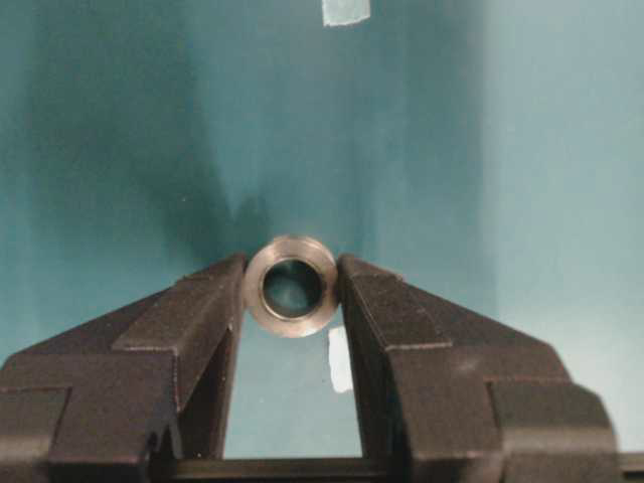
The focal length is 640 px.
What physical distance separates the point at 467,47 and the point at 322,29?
3.2 cm

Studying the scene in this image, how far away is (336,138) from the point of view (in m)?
0.142

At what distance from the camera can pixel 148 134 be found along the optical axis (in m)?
0.142

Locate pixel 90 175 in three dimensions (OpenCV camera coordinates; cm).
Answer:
(-4.9, -1.4, 14.3)

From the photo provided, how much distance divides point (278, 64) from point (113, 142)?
4.0 cm

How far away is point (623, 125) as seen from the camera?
14.0 centimetres

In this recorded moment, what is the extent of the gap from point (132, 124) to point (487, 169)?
7.9cm

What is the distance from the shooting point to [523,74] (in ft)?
0.456

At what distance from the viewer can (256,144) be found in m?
0.142

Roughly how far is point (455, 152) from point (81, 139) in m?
0.083

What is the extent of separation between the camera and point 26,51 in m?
0.139

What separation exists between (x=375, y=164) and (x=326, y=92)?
19 millimetres

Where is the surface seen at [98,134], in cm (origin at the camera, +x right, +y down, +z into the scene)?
(-4.7, -2.3, 14.2)

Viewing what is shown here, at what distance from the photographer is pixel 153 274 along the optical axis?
0.479ft

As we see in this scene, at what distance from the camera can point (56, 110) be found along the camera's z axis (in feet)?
0.463

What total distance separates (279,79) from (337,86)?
13mm

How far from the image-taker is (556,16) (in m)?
0.138

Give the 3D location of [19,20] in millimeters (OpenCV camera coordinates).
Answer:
(-63, -47, 138)
